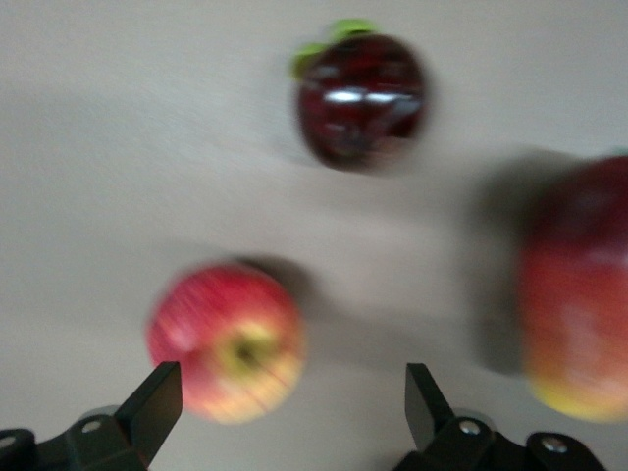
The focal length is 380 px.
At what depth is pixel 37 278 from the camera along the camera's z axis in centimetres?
24.8

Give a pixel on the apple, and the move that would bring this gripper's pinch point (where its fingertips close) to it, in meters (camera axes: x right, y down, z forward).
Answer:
(228, 340), offset (-0.031, -0.015, 0.014)

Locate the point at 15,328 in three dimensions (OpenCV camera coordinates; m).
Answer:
(-0.207, 0.061, 0.258)

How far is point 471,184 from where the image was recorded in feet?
0.65

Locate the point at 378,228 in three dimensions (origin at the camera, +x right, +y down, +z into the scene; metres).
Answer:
(0.034, -0.006, 0.211)

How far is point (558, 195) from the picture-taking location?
0.16 metres

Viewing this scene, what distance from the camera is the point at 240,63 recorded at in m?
0.20

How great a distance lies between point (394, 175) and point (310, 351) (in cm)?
11.6

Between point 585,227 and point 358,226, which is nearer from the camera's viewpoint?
point 585,227

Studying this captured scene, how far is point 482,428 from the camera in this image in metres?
0.10

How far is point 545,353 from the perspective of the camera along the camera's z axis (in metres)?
0.17

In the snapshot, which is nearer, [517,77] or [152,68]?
[517,77]

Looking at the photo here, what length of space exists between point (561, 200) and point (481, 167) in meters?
0.05

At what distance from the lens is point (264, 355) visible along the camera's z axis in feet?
0.60

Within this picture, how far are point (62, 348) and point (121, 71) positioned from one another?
0.610 feet

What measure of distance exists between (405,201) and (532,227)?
0.06 m

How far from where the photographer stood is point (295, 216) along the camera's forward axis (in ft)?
0.71

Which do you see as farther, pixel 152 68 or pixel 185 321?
pixel 152 68
